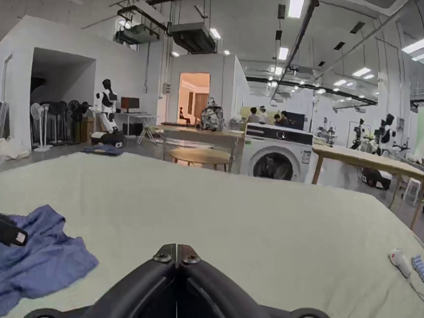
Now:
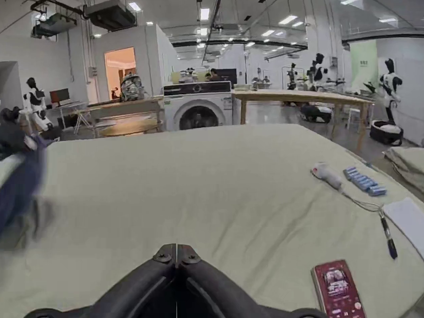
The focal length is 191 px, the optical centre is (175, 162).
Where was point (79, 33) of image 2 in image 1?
[159, 48]
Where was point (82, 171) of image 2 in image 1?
[164, 202]
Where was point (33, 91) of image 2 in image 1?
[106, 92]
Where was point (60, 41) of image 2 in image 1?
[140, 51]
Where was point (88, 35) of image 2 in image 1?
[168, 52]
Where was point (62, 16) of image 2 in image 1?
[146, 28]
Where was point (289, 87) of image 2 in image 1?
[354, 144]
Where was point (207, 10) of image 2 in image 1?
[286, 50]
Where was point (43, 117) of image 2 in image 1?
[110, 119]
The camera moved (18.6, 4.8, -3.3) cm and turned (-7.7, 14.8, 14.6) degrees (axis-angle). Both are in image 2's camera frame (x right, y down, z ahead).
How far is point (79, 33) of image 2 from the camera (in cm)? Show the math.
Match in image 1: (159, 48)
Lens distortion: too large to triangulate
Depth ≈ 489.5 cm
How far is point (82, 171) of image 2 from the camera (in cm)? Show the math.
Match in image 1: (164, 202)
Lens distortion: too large to triangulate
Depth ≈ 70.9 cm
